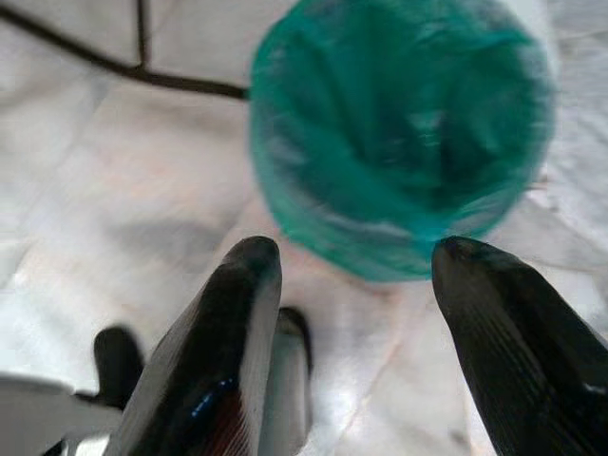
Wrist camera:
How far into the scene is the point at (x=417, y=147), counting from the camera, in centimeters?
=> 53.0 centimeters.
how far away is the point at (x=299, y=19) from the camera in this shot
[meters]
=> 0.368 meters.
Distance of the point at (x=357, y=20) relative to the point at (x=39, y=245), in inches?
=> 24.5 inches.
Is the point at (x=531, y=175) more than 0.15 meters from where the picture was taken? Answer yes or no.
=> Yes.
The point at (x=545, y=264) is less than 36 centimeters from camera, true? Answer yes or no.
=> No.
